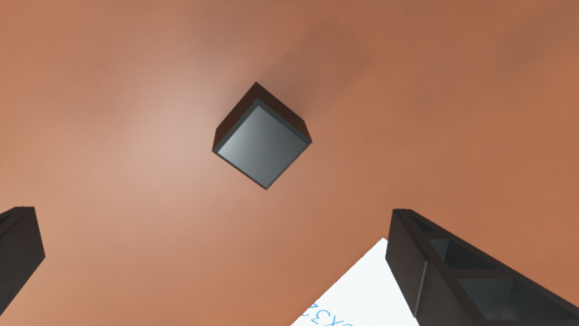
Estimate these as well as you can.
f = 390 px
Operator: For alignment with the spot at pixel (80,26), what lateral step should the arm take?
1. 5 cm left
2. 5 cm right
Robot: 1.
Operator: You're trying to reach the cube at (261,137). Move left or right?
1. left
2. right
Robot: 2.
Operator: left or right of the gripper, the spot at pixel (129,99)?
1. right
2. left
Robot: 2.
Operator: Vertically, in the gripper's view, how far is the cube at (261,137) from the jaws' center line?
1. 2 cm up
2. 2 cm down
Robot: 1.
